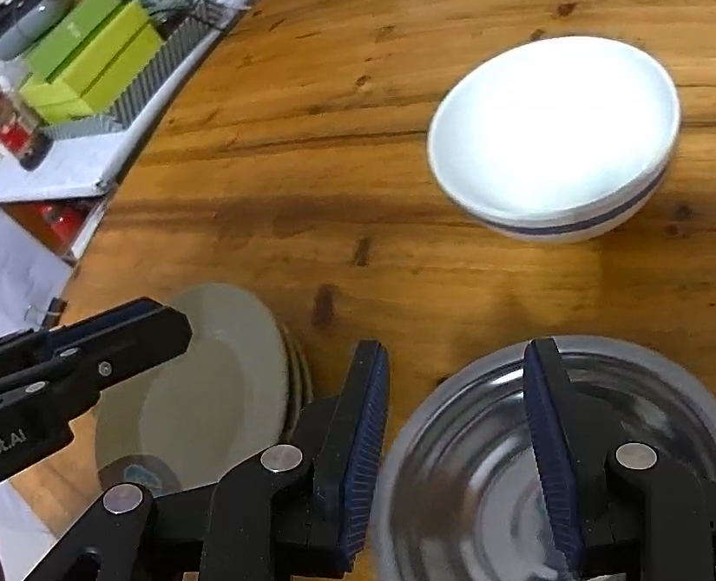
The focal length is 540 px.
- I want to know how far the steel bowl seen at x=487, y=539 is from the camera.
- Roughly 19.1cm from the viewpoint.
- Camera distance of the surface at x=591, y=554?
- Roughly 6.5cm from the viewpoint.
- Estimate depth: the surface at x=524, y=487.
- Its depth is about 19.7cm.
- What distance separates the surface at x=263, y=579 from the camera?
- I'd say 6.1cm.
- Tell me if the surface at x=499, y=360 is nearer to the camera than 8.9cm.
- no
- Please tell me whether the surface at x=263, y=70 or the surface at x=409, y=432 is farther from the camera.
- It's the surface at x=263, y=70.
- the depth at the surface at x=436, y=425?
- 19.4cm.
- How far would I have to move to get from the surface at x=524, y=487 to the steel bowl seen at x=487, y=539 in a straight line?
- It's about 2.6cm.
